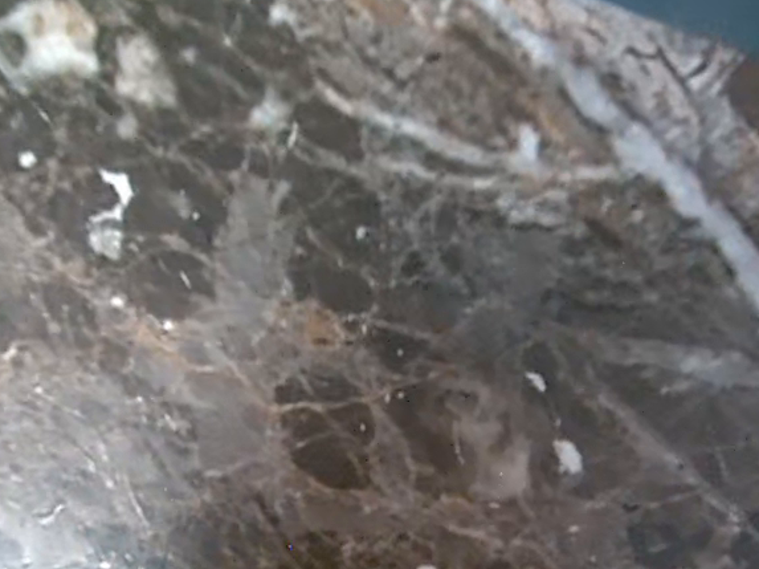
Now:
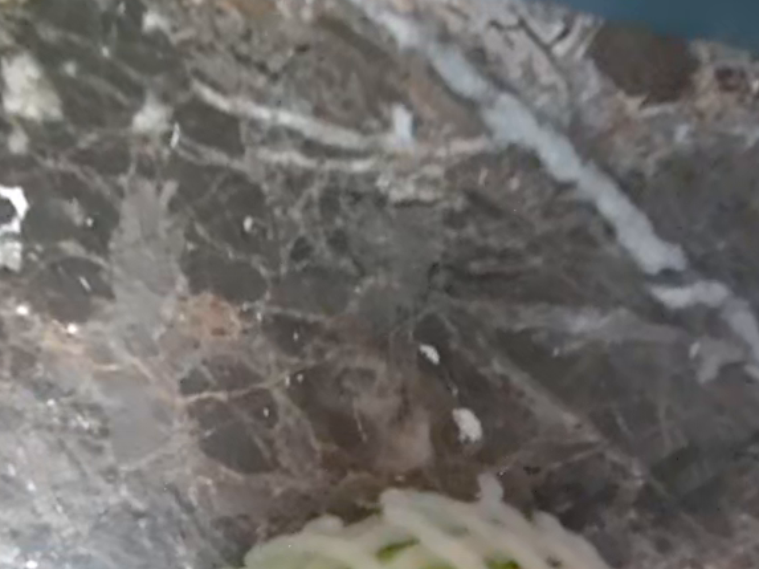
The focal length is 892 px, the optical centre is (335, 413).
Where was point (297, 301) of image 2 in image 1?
[404, 316]
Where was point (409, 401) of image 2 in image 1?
[511, 428]
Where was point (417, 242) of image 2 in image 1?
[533, 266]
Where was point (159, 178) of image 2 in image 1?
[272, 177]
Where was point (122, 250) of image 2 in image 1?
[227, 248]
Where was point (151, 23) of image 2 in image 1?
[278, 16]
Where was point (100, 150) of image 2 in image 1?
[212, 143]
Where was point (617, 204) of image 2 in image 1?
[739, 246]
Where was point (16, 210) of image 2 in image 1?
[119, 197]
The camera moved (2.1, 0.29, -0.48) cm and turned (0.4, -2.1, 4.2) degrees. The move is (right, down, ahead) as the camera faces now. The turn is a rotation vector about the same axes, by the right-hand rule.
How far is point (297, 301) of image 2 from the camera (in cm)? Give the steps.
Same point in image 1: (404, 316)
Lens distortion: small, but non-square pixels can throw off triangulation
Depth: about 14.5 cm
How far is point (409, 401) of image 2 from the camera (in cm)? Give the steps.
Same point in image 1: (511, 428)
Lens distortion: small
Corrected for the turn = (511, 428) rotated by (-0.4, 2.1, -4.2) degrees = (546, 420)
Shift in x = 546 - 409 = 137 px
Pixels from centre = 546 - 335 = 211 px
Depth = (focal length * move right - pixels from centre * move ahead) / shift = (892 * 2.1 - 211 * (-0.48)) / 137 = (1873.2 - (-101.28)) / 137 = 1974.48 / 137 = 14.4 cm
